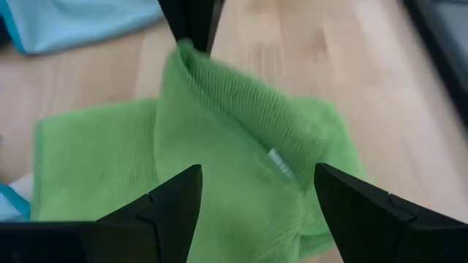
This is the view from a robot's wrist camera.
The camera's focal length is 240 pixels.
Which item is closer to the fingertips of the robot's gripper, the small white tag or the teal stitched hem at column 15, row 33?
The small white tag

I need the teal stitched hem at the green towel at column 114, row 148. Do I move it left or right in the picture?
Right

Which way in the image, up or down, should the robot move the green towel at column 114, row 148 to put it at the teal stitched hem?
Up

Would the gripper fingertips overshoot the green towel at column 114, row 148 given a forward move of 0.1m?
Yes

